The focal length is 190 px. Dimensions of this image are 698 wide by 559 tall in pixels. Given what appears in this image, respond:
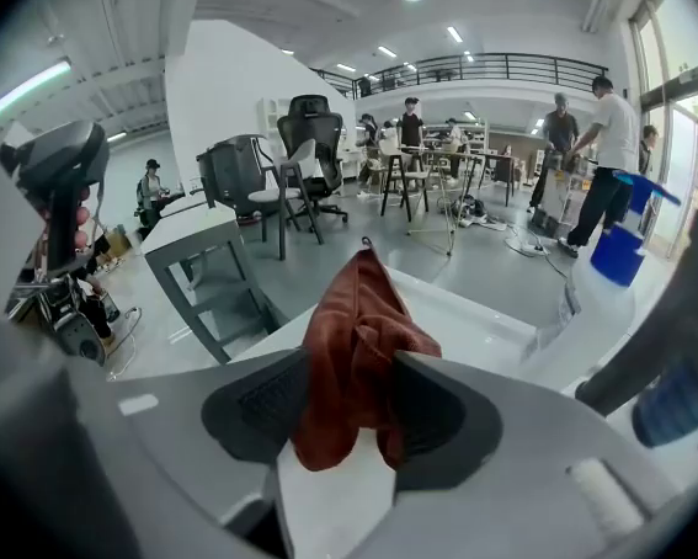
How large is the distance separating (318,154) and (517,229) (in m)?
2.062

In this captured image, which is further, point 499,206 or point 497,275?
point 499,206

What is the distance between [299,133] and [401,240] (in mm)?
1172

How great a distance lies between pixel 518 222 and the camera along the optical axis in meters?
1.611

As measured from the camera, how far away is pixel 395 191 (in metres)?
2.897

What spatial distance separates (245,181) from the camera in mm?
1848

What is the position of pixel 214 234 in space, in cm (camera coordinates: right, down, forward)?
(-56.6, -17.8, 66.9)

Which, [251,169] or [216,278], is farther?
[251,169]

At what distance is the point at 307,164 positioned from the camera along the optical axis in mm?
1101

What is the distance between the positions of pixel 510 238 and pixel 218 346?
229.9cm

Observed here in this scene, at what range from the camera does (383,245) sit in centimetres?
134.9

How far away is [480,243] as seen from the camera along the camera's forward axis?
1.280m

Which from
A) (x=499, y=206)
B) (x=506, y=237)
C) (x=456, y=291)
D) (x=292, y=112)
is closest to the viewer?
(x=456, y=291)

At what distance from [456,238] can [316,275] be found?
114.0 centimetres

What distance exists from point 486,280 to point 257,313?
133.3 cm

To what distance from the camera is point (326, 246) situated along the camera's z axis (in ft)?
4.560

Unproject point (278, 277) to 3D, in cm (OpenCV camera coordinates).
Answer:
(-42.9, -0.7, 110.0)

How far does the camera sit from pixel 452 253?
46.96 inches

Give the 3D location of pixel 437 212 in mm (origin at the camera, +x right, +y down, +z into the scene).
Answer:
(1021, -756, 1920)

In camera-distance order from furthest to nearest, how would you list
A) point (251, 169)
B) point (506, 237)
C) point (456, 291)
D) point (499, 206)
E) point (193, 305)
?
point (499, 206), point (251, 169), point (506, 237), point (456, 291), point (193, 305)

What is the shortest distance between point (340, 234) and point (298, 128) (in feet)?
3.072

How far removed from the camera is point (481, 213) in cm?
162.3

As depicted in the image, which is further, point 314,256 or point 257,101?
point 257,101
